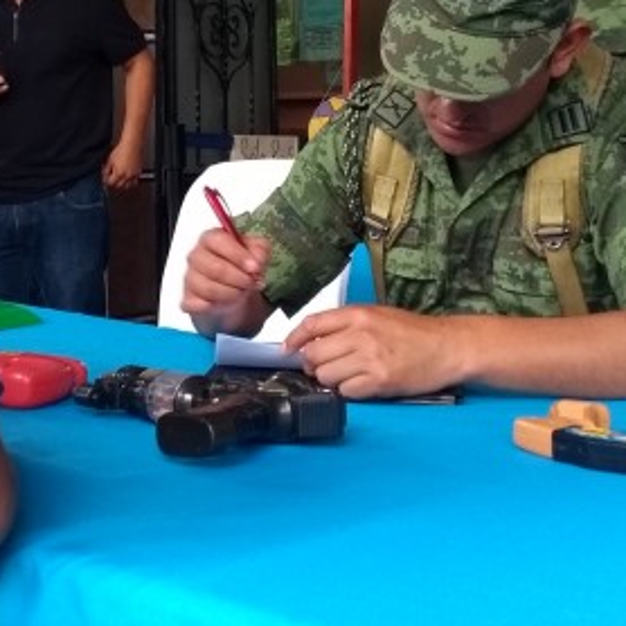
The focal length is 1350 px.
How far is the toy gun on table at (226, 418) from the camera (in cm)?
115.6
